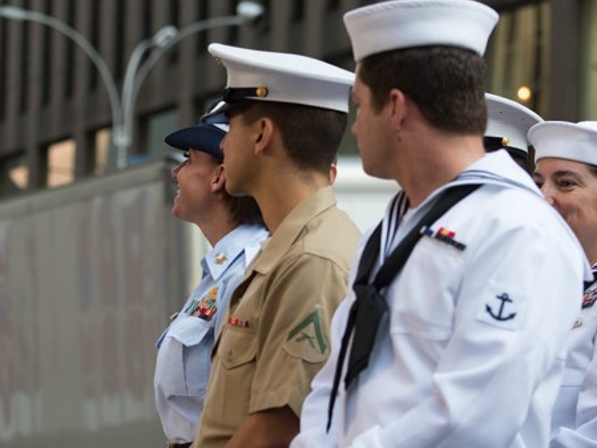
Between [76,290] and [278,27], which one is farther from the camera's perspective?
[278,27]

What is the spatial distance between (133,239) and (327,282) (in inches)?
358

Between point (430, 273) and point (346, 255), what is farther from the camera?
point (346, 255)

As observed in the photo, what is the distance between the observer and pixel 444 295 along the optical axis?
135 inches

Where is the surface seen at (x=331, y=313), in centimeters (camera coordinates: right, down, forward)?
(8, 22, 416)

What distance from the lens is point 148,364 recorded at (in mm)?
12973

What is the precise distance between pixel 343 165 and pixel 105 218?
228 cm

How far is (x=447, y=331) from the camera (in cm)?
343

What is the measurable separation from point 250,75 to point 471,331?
1447mm

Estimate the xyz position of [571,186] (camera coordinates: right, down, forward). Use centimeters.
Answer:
(86, -12, 535)

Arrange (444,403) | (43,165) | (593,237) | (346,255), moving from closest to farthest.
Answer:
(444,403)
(346,255)
(593,237)
(43,165)

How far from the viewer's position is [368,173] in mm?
3784

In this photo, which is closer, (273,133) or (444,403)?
(444,403)

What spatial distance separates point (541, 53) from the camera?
29.8 metres

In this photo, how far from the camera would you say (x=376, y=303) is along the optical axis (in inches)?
139

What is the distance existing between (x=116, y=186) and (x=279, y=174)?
9.02 meters

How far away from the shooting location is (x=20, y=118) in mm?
49624

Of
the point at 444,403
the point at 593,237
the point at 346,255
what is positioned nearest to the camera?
the point at 444,403

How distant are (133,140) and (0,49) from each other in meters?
9.29

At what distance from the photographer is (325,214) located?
4.43 metres

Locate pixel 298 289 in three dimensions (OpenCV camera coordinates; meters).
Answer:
(0.00, 0.16, 4.18)

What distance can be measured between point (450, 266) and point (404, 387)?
0.26m

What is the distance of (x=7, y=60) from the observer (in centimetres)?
5050
